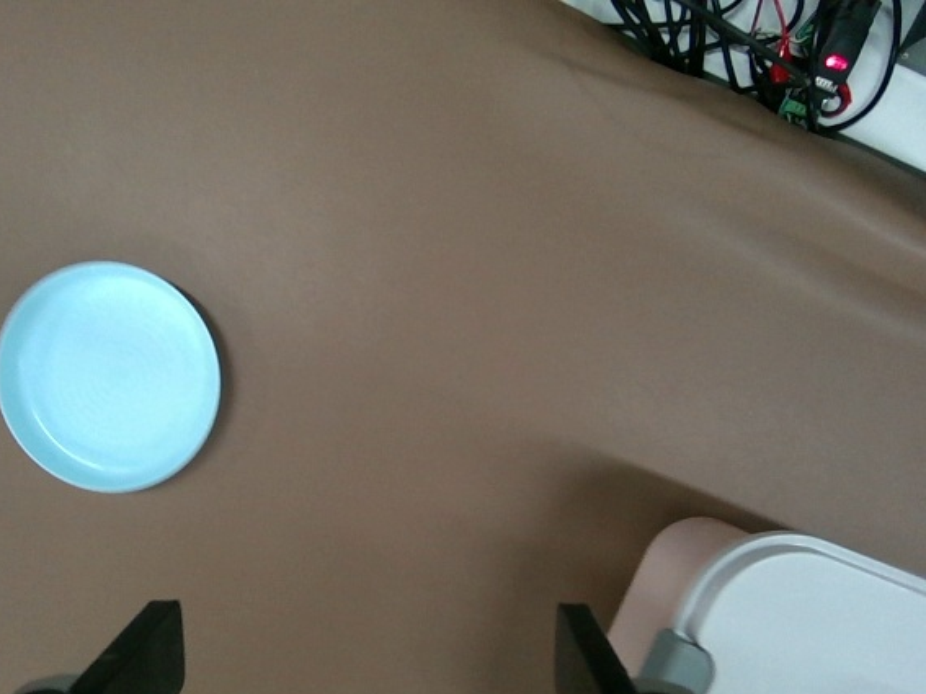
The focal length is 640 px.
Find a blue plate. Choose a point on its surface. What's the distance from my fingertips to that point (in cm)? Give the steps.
Where the fingertips would meet: pixel (368, 638), depth ≈ 16.4 cm
Blue plate: pixel (106, 379), depth ≈ 52.2 cm
Ahead = object depth − fingertip depth = 52.2 − 16.4 = 35.8 cm
Right of the fingertips ≈ -24.0 cm
Down from the fingertips ≈ -7.8 cm
Distance = √(ahead² + right² + down²) = √(35.8² + (-24.0)² + (-7.8)²) = 43.8 cm
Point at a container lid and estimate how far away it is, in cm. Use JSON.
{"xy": [812, 627], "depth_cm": 37.4}
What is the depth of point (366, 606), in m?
0.539
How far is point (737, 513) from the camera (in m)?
0.523
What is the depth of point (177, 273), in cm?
52.0
